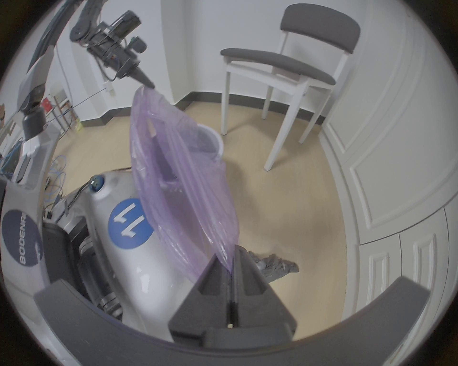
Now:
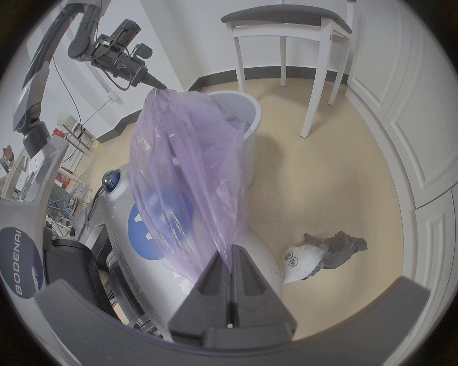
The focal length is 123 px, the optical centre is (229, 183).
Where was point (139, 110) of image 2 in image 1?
[129, 107]
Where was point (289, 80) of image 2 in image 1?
[270, 114]
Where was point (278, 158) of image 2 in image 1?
[239, 185]
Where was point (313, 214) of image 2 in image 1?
[259, 236]
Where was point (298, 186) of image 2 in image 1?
[250, 211]
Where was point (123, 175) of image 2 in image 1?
[108, 180]
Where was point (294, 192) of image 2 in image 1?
[246, 216]
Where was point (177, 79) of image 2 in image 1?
[170, 89]
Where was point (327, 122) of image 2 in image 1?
[291, 159]
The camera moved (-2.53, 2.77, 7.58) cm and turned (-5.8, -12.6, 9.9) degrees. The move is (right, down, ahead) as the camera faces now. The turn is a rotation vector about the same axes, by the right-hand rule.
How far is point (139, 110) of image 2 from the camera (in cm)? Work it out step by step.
In image 1: (129, 107)
Lens distortion: too large to triangulate
Estimated depth ≈ 80.3 cm
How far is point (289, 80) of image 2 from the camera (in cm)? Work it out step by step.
In image 1: (270, 114)
Lens distortion: too large to triangulate
Estimated depth ≈ 67.2 cm
